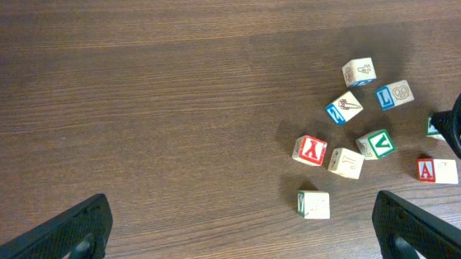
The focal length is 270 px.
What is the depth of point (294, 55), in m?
0.392
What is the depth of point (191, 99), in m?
0.366
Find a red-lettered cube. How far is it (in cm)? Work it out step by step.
Position in the image: (310, 146)
Opposite edges: (295, 146), (323, 155)
Size in the image = sqrt((323 - 295)^2 + (155 - 146)^2) = 29 px
Physical size: about 3.6 cm
Distance from the camera = focal length * physical size / size in the image = 270 * 3.6 / 29 = 33.5 cm
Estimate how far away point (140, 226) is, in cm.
32.5
